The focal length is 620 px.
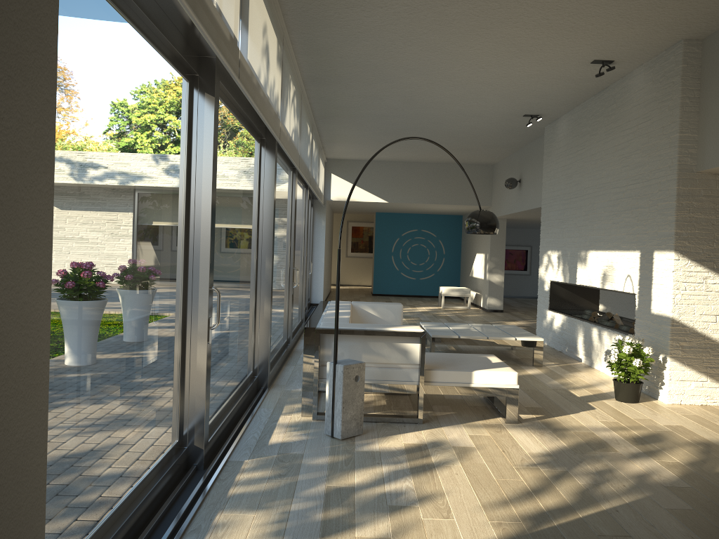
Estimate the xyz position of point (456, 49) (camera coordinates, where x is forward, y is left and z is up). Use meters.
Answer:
(5.64, -0.88, 1.92)

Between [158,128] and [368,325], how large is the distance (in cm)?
228

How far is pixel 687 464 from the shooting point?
369 cm

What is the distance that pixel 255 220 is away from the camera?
5.12 m

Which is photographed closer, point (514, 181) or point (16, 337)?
point (16, 337)

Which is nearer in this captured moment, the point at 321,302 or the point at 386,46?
the point at 386,46

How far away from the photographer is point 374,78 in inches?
264

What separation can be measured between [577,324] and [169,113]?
5766mm

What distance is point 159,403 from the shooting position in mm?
2968

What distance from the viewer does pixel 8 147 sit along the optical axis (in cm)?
121

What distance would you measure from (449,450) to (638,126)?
3863mm

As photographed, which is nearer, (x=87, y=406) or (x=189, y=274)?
(x=87, y=406)

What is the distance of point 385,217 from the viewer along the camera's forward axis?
53.5 feet

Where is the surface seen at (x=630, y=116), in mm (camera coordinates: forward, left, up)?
(6123, -2662, 1430)

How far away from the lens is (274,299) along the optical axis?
5.84 m

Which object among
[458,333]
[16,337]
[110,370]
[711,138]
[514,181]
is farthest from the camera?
[514,181]

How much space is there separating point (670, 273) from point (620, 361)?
0.86 metres

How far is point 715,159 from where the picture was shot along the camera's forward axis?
4.91 meters

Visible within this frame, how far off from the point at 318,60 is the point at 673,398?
4.45m

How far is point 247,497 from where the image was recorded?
2.98 m

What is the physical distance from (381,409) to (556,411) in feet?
4.50

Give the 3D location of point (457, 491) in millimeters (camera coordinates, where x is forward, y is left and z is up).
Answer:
(3148, -495, -1164)

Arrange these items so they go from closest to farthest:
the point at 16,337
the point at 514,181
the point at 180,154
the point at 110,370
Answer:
the point at 16,337 → the point at 110,370 → the point at 180,154 → the point at 514,181
